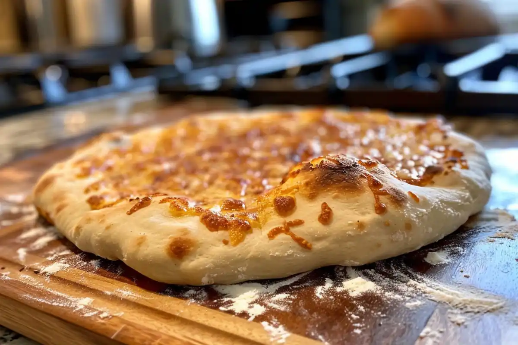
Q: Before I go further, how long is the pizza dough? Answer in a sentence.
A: The object referred to as the pizza dough is roughly 0.280 meters long.
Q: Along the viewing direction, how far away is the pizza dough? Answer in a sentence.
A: The range from the camera to the pizza dough is 0.473 meters.
